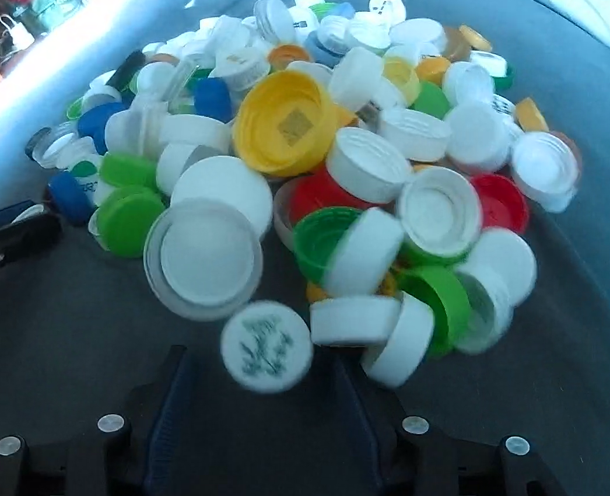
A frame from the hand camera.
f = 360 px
Input: Point (415, 435): less than 2 in from camera? Return JSON.
Output: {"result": false}
Input: Depth estimate for point (458, 39), please. I need it in inches. Return JSON.
Output: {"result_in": 7.8}
Input: Can you tell if point (450, 19) is closer to the camera than point (8, 324)? Return JSON.
Output: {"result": false}
